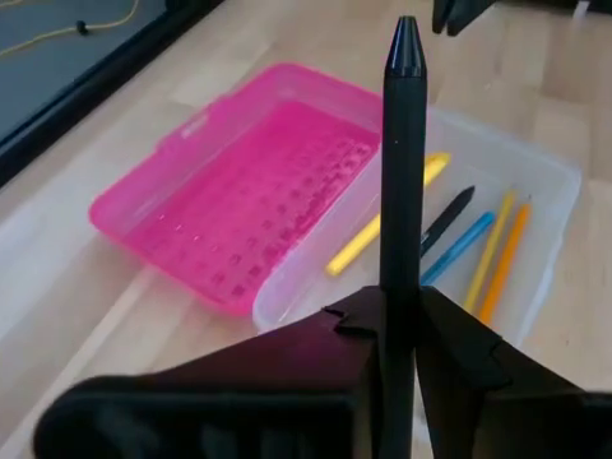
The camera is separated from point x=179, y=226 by 30.6 cm.
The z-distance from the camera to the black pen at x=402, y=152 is 8.7 cm.
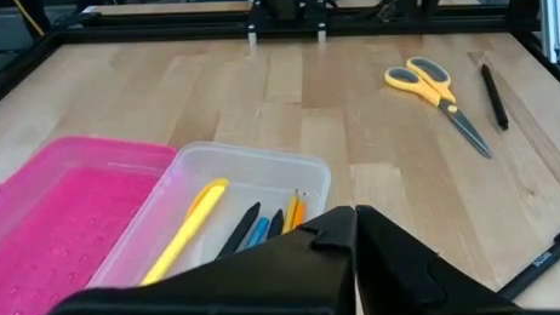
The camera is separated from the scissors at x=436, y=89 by 46.0 cm.
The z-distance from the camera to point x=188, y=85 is 52.1 cm.
